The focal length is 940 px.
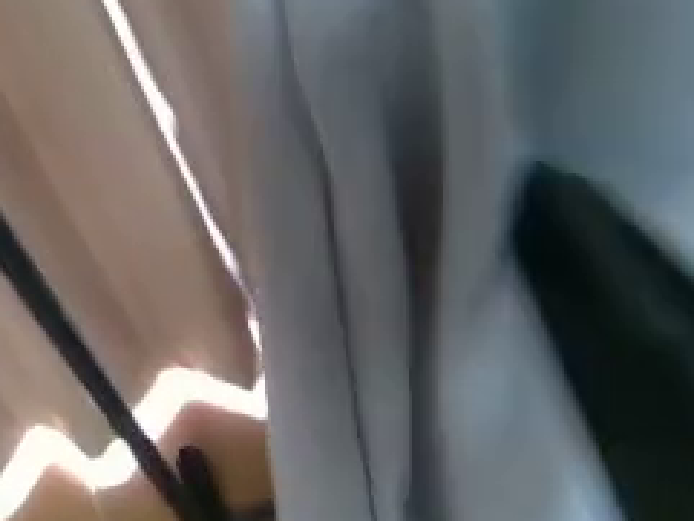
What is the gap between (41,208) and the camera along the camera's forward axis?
916 mm

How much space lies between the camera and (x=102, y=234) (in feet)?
3.195

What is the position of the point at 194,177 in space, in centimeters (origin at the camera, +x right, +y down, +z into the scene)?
(-16.1, -8.9, 97.5)

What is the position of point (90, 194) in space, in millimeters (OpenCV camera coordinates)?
(-262, -69, 931)

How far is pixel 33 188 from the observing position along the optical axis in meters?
0.894

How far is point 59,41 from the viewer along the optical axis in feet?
2.629

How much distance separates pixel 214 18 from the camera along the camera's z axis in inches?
33.25

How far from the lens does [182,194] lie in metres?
0.985

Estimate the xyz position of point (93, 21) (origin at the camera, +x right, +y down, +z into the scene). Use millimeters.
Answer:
(-224, -214, 804)

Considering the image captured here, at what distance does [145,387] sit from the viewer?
1.192m

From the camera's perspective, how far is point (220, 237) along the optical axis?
1.041 m

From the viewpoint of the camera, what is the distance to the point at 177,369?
46.79 inches
